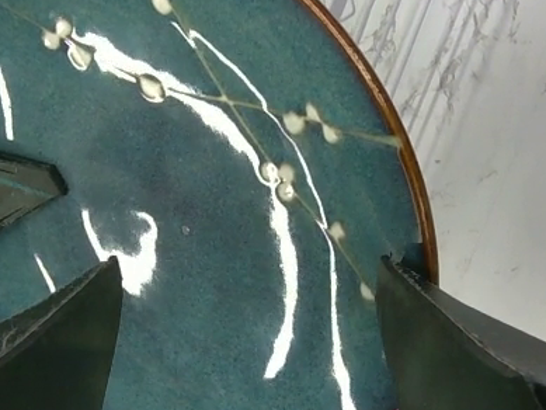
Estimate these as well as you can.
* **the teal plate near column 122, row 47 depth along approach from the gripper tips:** 3.1 inches
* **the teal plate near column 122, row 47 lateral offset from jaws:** left 1.7 inches
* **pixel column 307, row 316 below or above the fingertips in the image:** below
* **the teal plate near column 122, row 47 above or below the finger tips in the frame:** above
